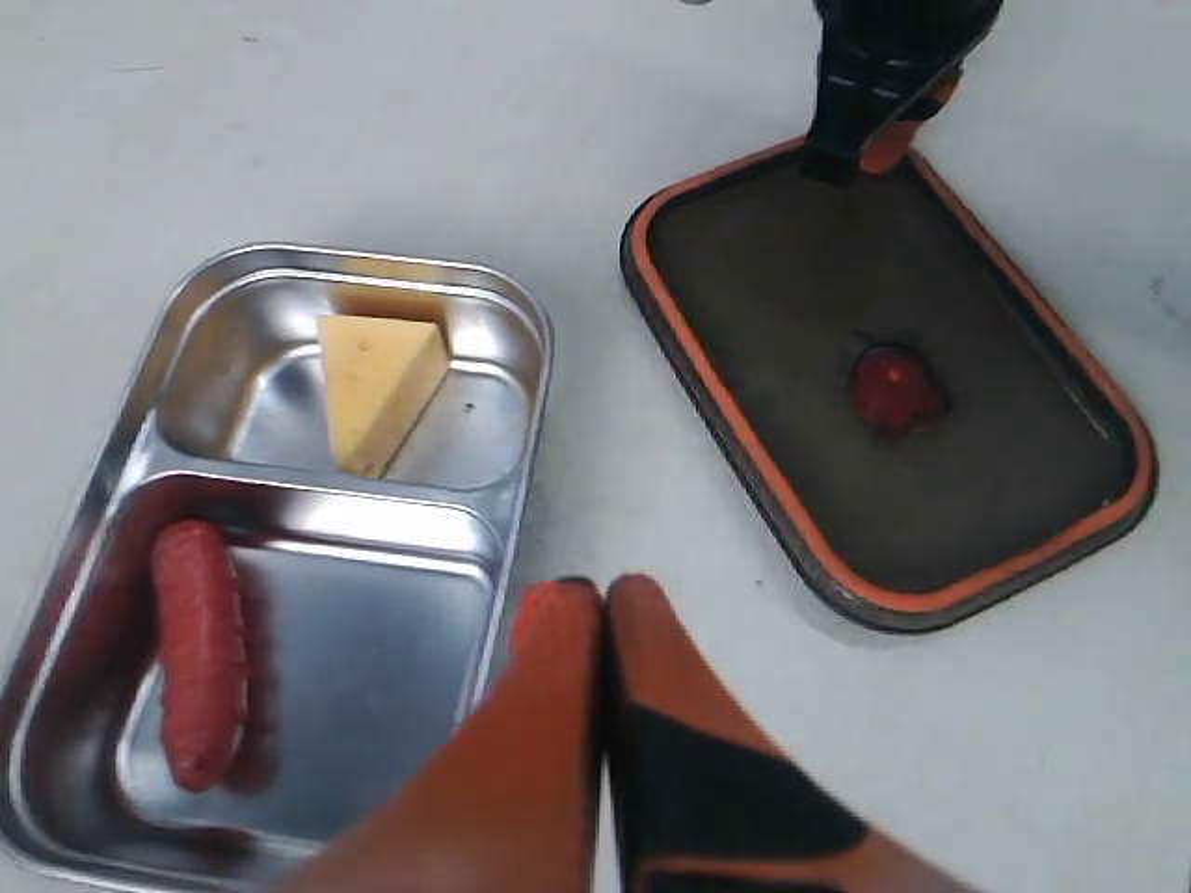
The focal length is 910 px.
### Sliding the yellow cheese at 382,363 away from the sausage at 200,622? Push it left or right, as the camera sees it?
right

### Seen from the camera, does reaching the yellow cheese at 382,363 from its right put the hand between the sausage at 200,622 and the yellow cheese at 382,363?
no

